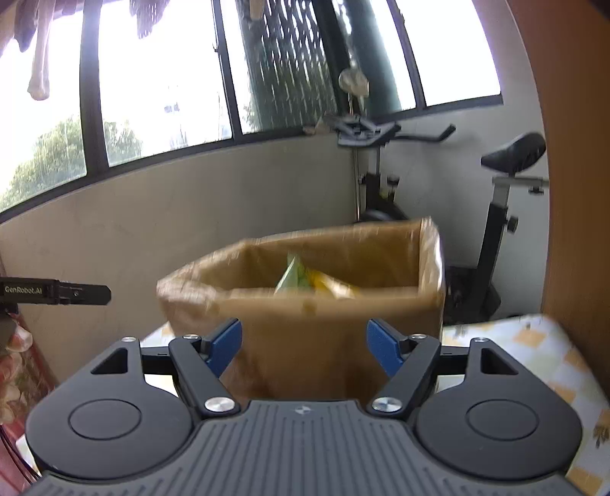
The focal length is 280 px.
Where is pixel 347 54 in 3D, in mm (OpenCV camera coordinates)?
(279, -1314, 1533)

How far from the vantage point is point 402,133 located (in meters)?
1.261

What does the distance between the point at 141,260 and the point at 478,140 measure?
1.497 meters

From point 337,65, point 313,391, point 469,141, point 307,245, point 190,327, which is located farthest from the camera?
point 337,65

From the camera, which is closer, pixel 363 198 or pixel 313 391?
pixel 313 391

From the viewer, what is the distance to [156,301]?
1.145 metres

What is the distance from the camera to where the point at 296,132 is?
148.4 centimetres

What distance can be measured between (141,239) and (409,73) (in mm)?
1539

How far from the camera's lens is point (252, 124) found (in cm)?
145.2

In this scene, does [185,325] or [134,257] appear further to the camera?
[134,257]

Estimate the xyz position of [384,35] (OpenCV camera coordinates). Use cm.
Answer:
(46.4, -127.7, 125.9)

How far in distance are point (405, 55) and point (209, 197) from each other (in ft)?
4.079

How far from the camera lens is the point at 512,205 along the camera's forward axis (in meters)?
0.883

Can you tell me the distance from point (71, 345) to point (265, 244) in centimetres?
122.7

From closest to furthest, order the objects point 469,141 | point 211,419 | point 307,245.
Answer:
point 211,419 < point 307,245 < point 469,141

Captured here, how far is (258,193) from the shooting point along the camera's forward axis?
1.323m

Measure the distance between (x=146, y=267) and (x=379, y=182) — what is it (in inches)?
42.28

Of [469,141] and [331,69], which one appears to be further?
[331,69]

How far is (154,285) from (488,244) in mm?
1322

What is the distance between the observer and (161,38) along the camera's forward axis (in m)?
1.054

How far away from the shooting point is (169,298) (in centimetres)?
28.0

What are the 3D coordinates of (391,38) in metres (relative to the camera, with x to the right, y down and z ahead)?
(0.492, -1.230, 1.231)

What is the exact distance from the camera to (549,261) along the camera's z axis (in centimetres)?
39.4
